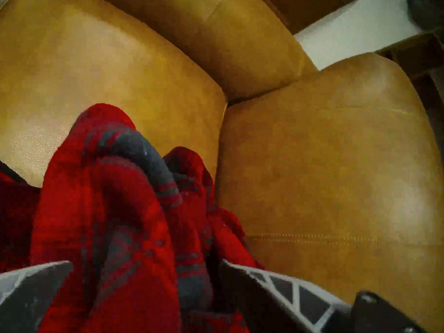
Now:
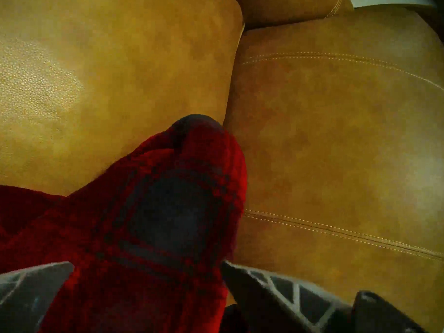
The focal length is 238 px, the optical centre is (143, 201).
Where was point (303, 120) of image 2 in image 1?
[275, 160]
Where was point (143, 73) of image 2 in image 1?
[153, 135]
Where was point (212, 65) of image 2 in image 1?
[202, 129]
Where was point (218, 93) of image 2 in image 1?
[208, 148]
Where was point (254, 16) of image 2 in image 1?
[234, 93]
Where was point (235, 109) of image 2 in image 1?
[224, 161]
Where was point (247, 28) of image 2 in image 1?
[230, 104]
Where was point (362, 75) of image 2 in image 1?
[319, 119]
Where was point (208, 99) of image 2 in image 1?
[200, 152]
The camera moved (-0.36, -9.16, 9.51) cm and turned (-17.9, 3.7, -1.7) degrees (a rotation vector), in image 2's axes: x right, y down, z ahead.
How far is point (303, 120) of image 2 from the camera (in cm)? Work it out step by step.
Match in image 1: (275, 160)
Lens distortion: too large to triangulate
Estimated depth ≈ 34.0 cm
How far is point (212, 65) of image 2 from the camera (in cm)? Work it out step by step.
Match in image 1: (202, 129)
Lens distortion: too large to triangulate
Estimated depth ≈ 33.6 cm
